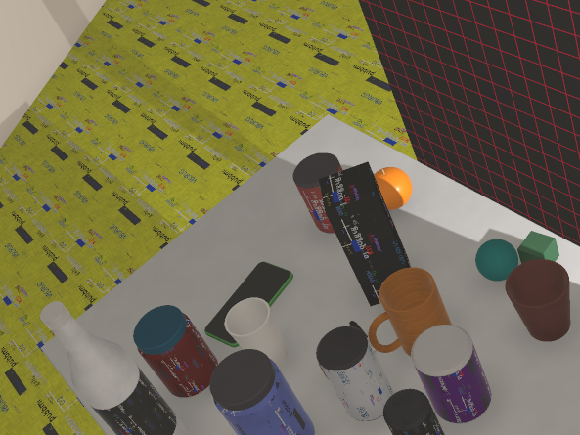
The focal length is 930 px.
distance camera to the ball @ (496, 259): 1.2 m
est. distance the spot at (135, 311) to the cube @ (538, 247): 0.6 m
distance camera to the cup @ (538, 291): 1.2 m
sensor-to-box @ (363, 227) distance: 1.2 m
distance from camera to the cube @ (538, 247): 1.2 m
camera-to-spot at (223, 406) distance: 1.1 m
